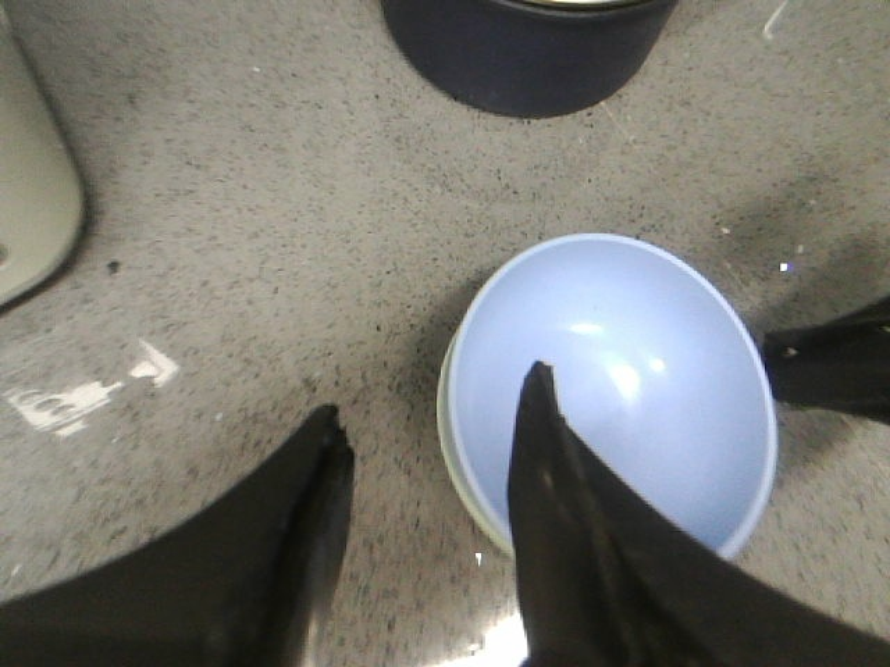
**I need the image direction: is the blue bowl located at (626, 377) up or down from the saucepan in this shot?
A) up B) down**
B

**What horizontal direction in the frame should the blue bowl located at (626, 377) be shifted so that it lines up with the gripper?
A) right B) left**
B

**Looking at the picture, is the saucepan to the right or to the left of the fingertips?
A) right B) left**
A

**After a forward step of 0.4 meters, would the gripper's fingertips sit beyond the saucepan?
A) Yes B) No**
A

